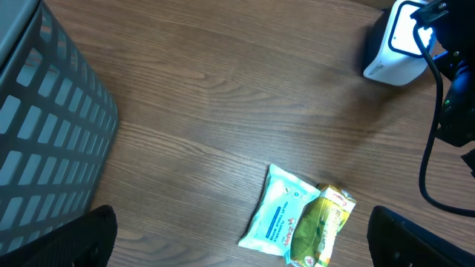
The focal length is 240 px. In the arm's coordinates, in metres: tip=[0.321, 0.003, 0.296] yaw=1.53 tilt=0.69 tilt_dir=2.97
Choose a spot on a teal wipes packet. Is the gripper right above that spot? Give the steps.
Teal wipes packet: pixel (287, 195)
Where the gripper would land: (216, 197)
Gap right in the image: about 0.109 m
Gap up in the image: about 0.004 m
Image right, in the arm's axes = (cos(yaw), sin(yaw)) = (cos(1.53), sin(1.53)) = (0.041, 0.999)
Image up, in the arm's axes = (-sin(yaw), cos(yaw)) = (-0.999, 0.041)
Move = gap right * image right + gap up * image up = 0.109 * (0.041, 0.999) + 0.004 * (-0.999, 0.041) = (0.000, 0.109) m
Target = tip + move = (0.321, 0.003) + (0.000, 0.109) = (0.321, 0.112) m
Length of the move = sqrt(0.000^2 + 0.109^2) = 0.109 m
Lined up (within 0.02 m)? 0.109 >= 0.02, so no
